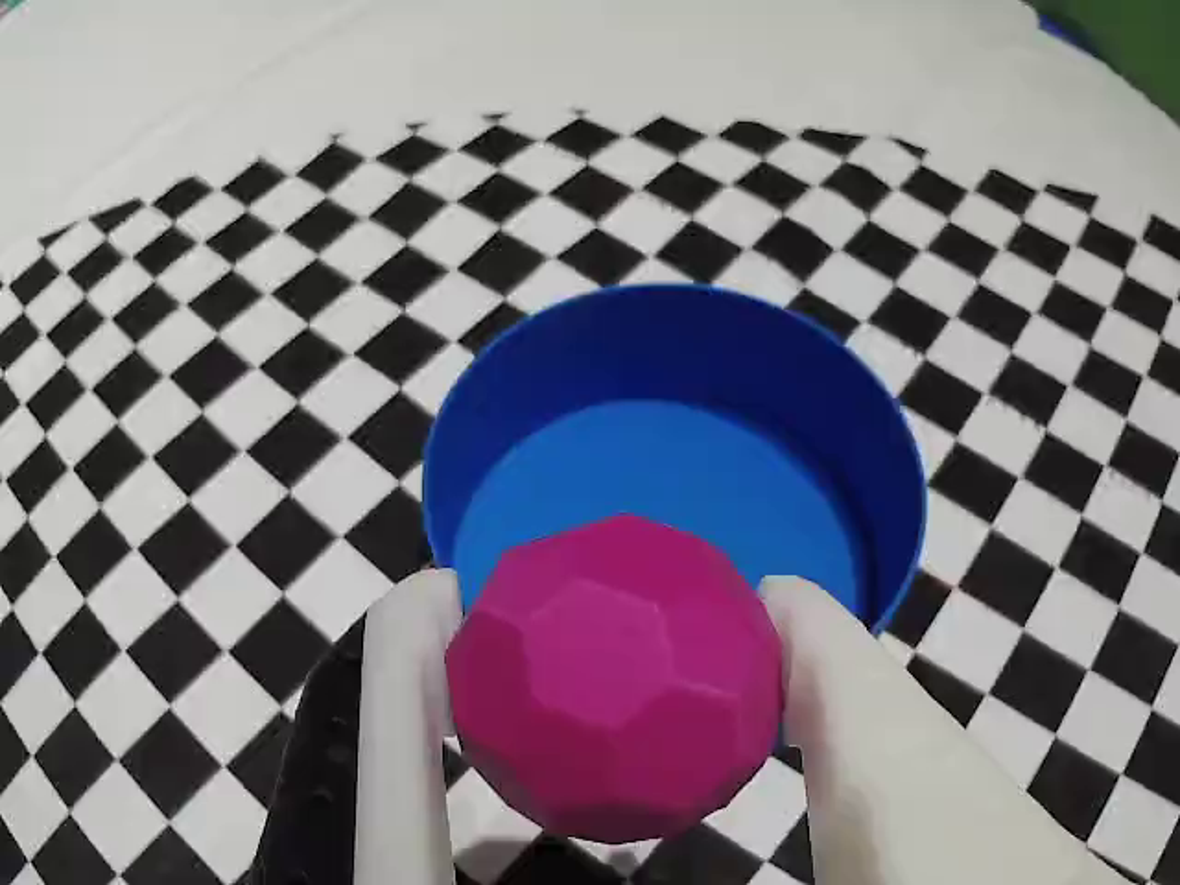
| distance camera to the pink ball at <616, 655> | 0.099 m |
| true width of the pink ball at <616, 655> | 0.037 m |
